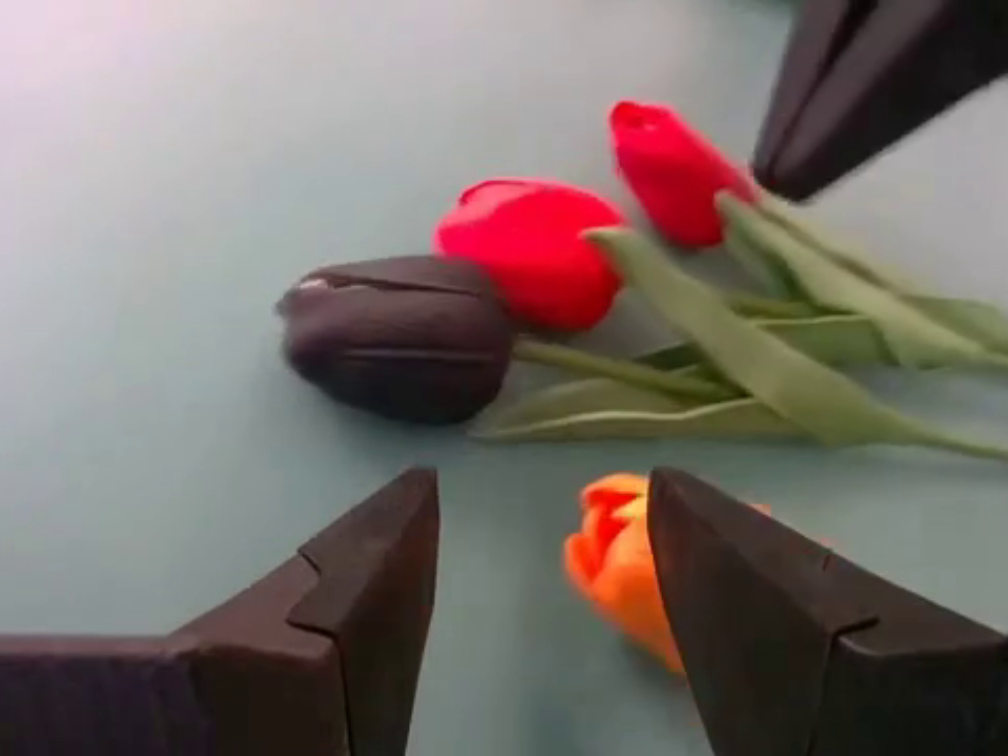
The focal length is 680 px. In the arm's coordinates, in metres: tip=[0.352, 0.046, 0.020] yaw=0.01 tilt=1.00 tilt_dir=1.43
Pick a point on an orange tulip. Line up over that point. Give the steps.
Orange tulip: pixel (622, 568)
Going straight down, the gripper lands at: (504, 573)
Error right in the picture ≈ 0.013 m
Error up in the picture ≈ -0.008 m
Picture right, in the arm's axes = (cos(yaw), sin(yaw)) = (cos(0.01), sin(0.01)) = (1.000, 0.010)
Picture up, in the arm's axes = (-sin(yaw), cos(yaw)) = (-0.010, 1.000)
Move = error right × picture right + error up × picture up = 0.013 × (1.000, 0.010) + (-0.008) × (-0.010, 1.000) = (0.013, -0.008) m
Target = tip + move = (0.352, 0.046) + (0.013, -0.008) = (0.365, 0.038) m
Distance to move = √(0.013² + (-0.008)²) = 0.015 m
Lined up already (within 0.02 m)? 0.015 < 0.02, so yes
